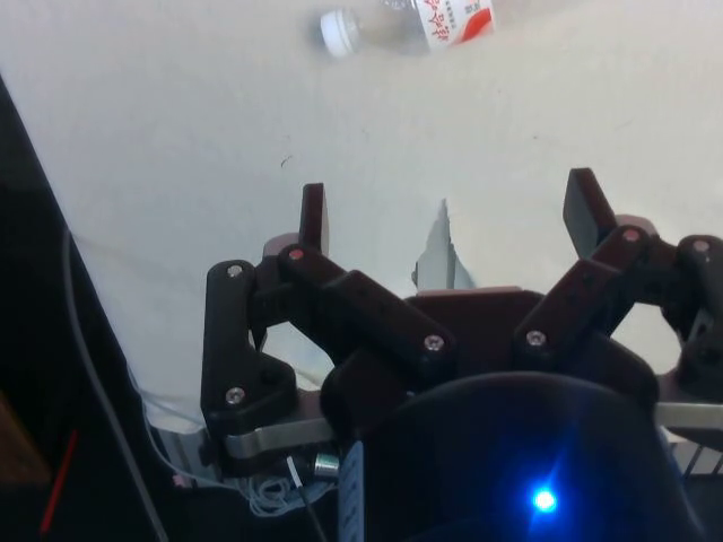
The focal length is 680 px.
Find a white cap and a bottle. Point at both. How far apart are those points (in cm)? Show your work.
White cap: pixel (340, 31), depth ≈ 50.3 cm
Bottle: pixel (412, 27), depth ≈ 53.4 cm
Offset across the image ≈ 5.7 cm
Depth offset = 53.4 - 50.3 = 3.1 cm
Straight-line distance = √(offset across the image² + depth offset²) = √(5.7² + 3.1²) = 6.5 cm
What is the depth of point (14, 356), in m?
1.28
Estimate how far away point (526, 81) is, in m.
0.58
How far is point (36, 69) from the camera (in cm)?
57.3
